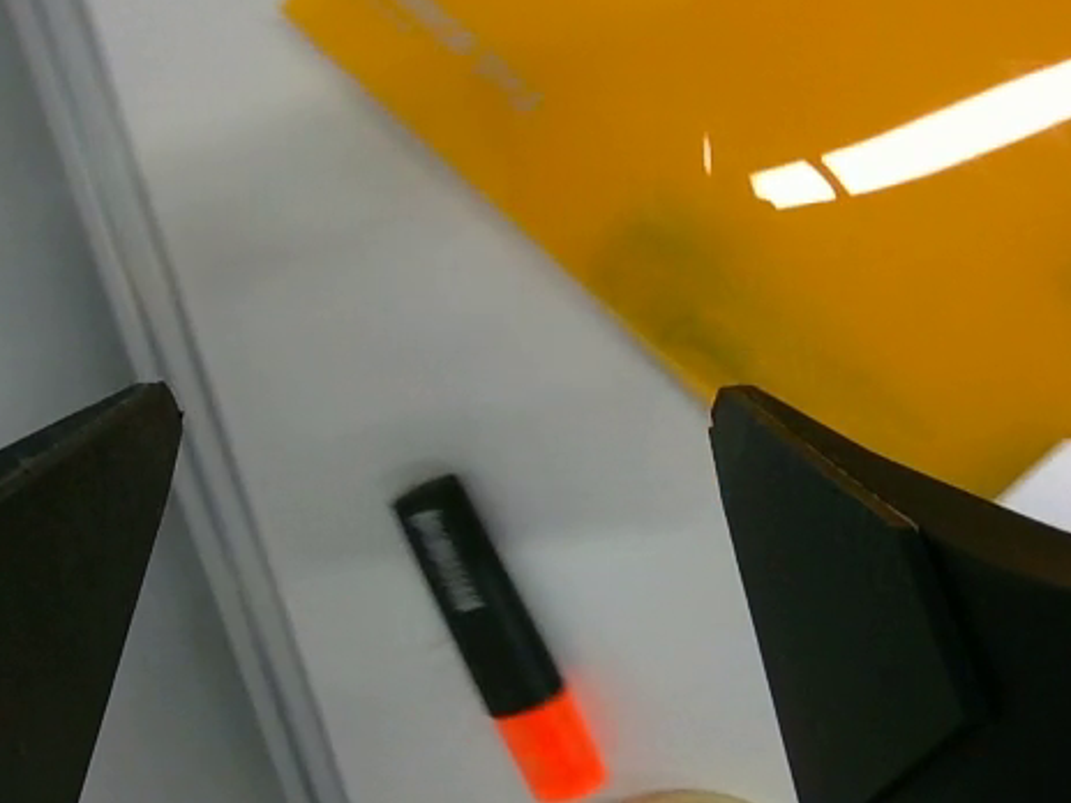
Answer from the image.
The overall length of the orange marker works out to 106 millimetres.
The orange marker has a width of 24 millimetres.
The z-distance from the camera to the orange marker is 266 millimetres.
